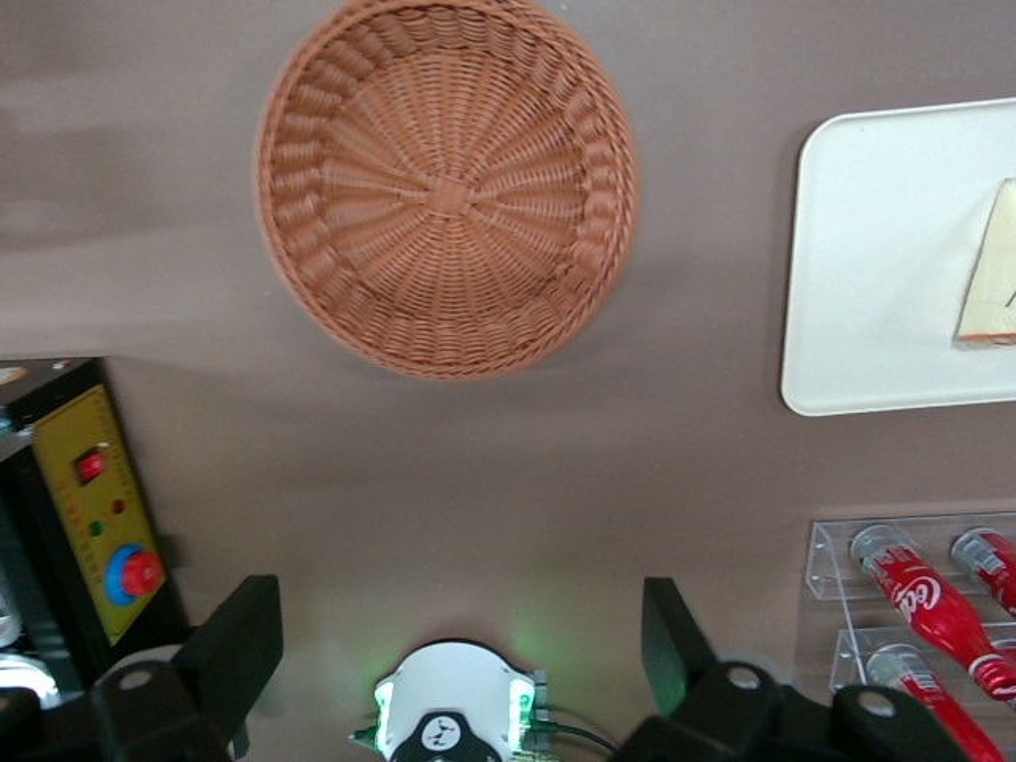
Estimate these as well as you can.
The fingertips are 41.4 centimetres off the table.
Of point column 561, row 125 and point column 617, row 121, point column 617, row 121 is higher.
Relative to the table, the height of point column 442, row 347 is 3.6 centimetres.
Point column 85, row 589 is 11.7 centimetres above the table.
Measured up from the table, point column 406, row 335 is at 3.1 centimetres.
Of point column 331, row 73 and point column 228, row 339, point column 228, row 339 is lower.
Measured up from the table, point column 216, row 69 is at 0.0 centimetres.
